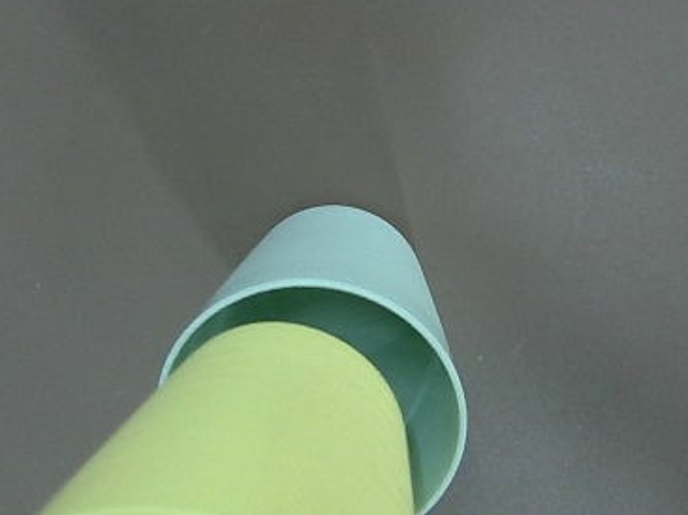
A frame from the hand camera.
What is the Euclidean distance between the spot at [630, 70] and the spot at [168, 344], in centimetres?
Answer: 18.0
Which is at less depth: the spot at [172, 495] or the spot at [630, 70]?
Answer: spot at [172, 495]
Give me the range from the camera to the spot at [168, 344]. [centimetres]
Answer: 30.9
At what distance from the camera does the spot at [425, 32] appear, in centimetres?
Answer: 26.1
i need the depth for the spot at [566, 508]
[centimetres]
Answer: 32.3
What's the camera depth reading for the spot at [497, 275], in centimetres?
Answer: 29.0
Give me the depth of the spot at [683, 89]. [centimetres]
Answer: 26.3
